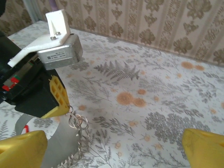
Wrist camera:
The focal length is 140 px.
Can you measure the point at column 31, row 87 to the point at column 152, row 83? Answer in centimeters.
34.0 centimeters.
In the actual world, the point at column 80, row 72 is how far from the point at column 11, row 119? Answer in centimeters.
23.0 centimeters.
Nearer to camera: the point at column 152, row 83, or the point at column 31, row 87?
The point at column 31, row 87.
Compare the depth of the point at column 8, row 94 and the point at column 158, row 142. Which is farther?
The point at column 158, row 142.
